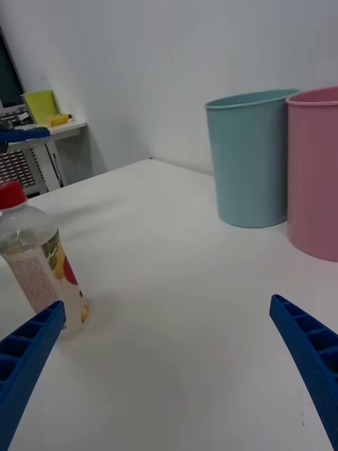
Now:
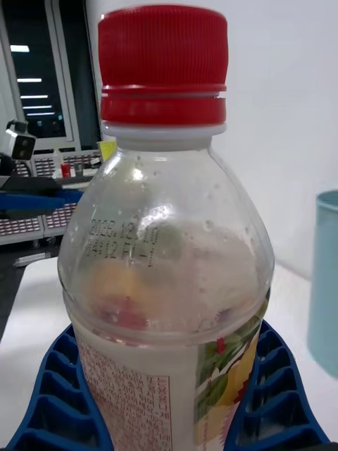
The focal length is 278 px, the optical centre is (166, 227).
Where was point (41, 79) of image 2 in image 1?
out of view
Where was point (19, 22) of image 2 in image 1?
out of view
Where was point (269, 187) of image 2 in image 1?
[186, 110]
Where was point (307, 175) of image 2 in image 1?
[210, 93]
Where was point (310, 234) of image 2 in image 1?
hidden
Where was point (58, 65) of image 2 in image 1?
out of view
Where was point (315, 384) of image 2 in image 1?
[220, 231]
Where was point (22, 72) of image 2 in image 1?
out of view
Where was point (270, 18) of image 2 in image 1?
out of view
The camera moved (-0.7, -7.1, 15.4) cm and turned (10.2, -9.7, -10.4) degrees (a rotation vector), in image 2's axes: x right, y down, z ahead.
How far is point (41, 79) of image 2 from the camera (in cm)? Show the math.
Match in image 1: out of view, so can't triangulate
Depth ≈ 318.7 cm
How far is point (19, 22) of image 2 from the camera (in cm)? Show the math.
Match in image 1: out of view, so can't triangulate
Depth ≈ 300.3 cm
